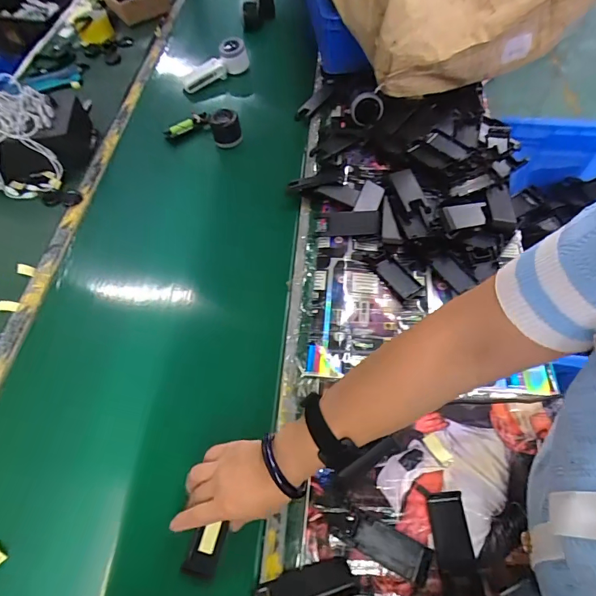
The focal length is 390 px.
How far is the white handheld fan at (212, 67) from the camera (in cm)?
93.0
